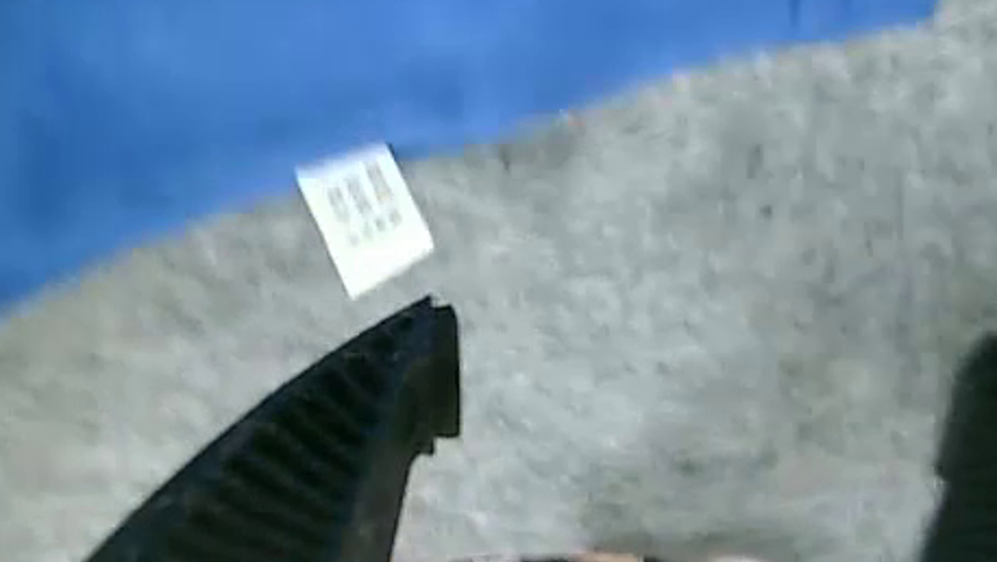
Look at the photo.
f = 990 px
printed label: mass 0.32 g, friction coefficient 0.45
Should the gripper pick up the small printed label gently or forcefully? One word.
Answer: Gently
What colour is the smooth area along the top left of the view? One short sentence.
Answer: It is blue.
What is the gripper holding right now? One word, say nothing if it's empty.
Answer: Nothing
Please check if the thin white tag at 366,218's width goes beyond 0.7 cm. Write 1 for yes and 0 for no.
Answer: 1
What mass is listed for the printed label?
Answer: 0.32 g
